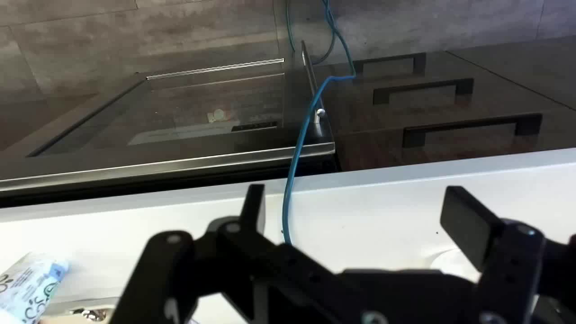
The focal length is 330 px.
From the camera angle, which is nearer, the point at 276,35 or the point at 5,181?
the point at 5,181

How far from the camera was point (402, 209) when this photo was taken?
0.46 meters

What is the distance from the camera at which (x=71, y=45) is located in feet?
3.91

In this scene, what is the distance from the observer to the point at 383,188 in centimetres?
44.6

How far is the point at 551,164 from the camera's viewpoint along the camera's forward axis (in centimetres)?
43.3

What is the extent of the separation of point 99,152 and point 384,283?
0.57m

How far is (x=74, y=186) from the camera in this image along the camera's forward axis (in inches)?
19.68

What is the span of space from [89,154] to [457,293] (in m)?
0.59

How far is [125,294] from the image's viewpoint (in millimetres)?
85

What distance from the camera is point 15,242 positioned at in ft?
1.60

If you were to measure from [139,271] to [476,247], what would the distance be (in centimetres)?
12.3

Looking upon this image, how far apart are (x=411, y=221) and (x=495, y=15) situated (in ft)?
3.94

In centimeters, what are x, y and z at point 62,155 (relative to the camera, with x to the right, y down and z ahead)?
(-38.3, -1.4, 55.6)

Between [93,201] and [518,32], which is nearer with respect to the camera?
[93,201]

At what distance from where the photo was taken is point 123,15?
1.15m

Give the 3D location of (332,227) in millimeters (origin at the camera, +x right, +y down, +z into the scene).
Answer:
(61, 93, 478)

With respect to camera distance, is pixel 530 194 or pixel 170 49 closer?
pixel 530 194

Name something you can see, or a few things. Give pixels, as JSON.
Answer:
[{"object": "blue cable", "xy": [296, 153]}]
